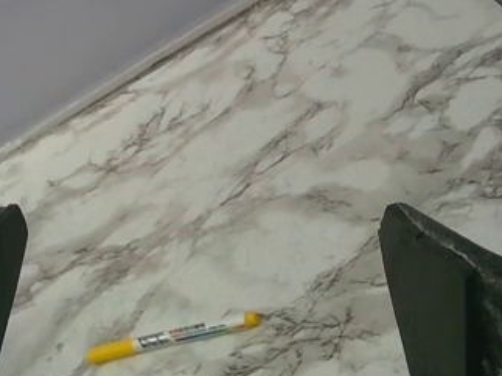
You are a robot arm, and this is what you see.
Prompt: State the lateral offset of the marker at (123, 347) with respect to the gripper tips.
(1) left 70 millimeters
(2) right 70 millimeters
Response: (1) left 70 millimeters

Prompt: How much further along its pointing direction must the tool tip go to reach the level of the marker at (123, 347)?
(1) 97 millimeters
(2) 32 millimeters
(3) 47 millimeters
(4) 67 millimeters
Response: (1) 97 millimeters

